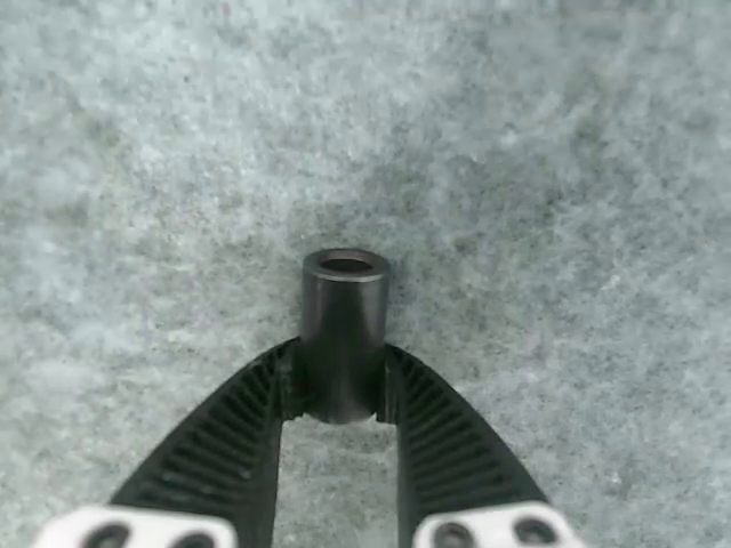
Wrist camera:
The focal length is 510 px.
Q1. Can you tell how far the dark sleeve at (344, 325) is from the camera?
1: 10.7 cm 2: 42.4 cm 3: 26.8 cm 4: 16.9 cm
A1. 1

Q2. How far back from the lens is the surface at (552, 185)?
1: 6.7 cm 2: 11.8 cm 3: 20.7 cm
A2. 2

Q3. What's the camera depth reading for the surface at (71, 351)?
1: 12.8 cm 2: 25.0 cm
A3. 1

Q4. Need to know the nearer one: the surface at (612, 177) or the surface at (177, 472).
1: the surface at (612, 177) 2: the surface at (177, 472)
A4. 2

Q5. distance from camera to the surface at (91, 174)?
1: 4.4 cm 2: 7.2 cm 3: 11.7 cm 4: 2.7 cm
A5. 3

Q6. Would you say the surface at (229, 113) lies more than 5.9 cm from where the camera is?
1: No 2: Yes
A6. 2

